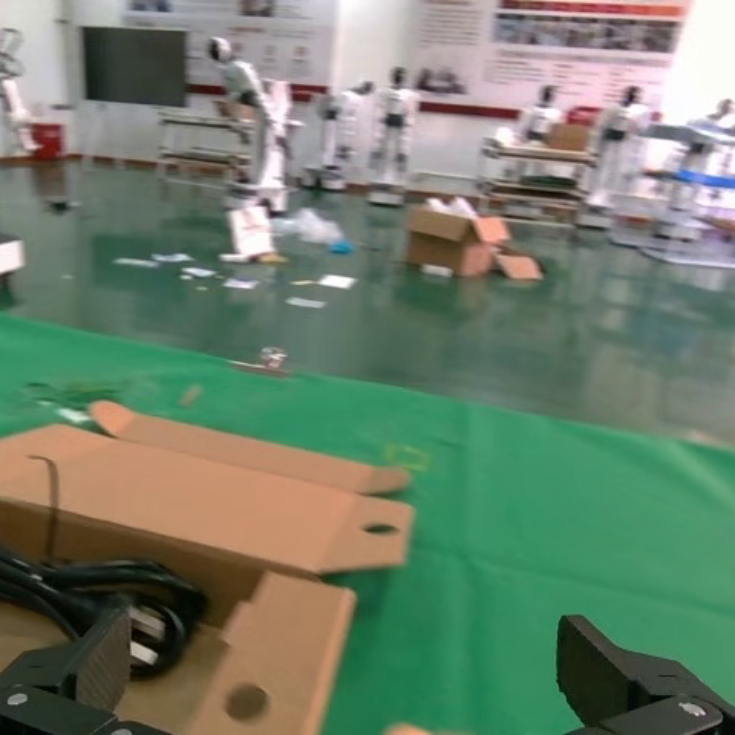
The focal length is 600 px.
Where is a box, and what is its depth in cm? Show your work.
Position in the image: (460, 244)
Edges: (408, 236), (493, 249)
Apparent size = sqrt((493 - 408)^2 + (249 - 236)^2) = 86 px
True size ≈ 57.1 cm
Distance = focal length * true size / apparent size = 600 * 57.1 / 86 = 398.4 cm
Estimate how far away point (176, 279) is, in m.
3.52
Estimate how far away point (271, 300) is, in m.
3.33
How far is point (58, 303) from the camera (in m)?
3.03
